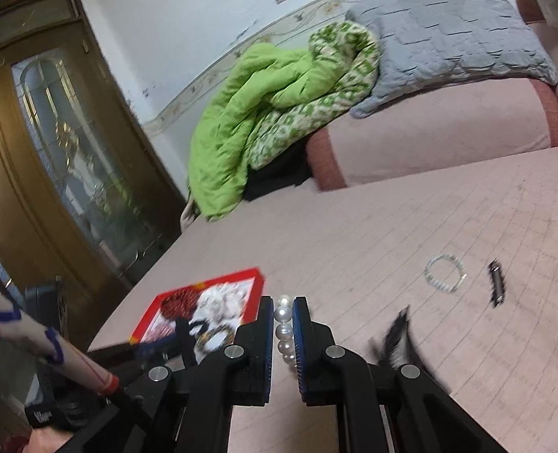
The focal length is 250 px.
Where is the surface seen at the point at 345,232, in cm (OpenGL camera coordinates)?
(12.1, -1.0, -43.6)

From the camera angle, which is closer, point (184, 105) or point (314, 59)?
point (314, 59)

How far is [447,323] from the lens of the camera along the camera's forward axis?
198mm

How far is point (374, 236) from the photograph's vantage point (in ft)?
1.264

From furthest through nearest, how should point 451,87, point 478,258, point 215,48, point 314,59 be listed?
1. point 215,48
2. point 314,59
3. point 451,87
4. point 478,258

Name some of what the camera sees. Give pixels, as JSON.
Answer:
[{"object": "brown wooden glazed door", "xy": [56, 132]}, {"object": "pearl bracelet", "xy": [284, 330]}]

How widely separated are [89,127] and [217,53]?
72.1cm

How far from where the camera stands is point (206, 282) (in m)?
0.444

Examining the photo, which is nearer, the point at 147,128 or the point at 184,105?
the point at 184,105

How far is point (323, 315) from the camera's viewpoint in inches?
11.59

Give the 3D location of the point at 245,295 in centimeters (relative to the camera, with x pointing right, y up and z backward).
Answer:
(-5.6, -11.3, -39.2)

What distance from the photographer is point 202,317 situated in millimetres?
388

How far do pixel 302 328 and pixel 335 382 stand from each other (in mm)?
29

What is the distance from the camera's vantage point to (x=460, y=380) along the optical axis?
138mm

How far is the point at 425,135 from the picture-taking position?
1.575 feet

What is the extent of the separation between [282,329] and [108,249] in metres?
1.134

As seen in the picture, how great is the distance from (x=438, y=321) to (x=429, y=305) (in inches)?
1.03

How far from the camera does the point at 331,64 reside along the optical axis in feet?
1.713
